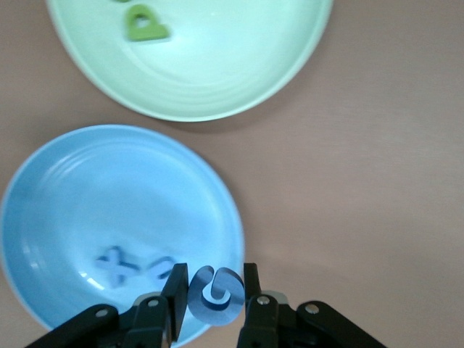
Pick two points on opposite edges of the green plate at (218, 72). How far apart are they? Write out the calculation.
Real size ≈ 17.6 cm
Opposite edges: (73, 61), (307, 61)
Size in the image = 307 - 73 = 234 px
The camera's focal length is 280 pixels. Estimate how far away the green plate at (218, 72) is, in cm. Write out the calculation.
Depth = focal length * real size / size in the image = 280 * 17.6 / 234 = 21.1 cm
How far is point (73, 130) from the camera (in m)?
0.239
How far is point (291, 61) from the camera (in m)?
0.211
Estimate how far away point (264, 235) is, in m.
0.251
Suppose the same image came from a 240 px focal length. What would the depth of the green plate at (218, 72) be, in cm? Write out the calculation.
Depth = focal length * real size / size in the image = 240 * 17.6 / 234 = 18.1 cm
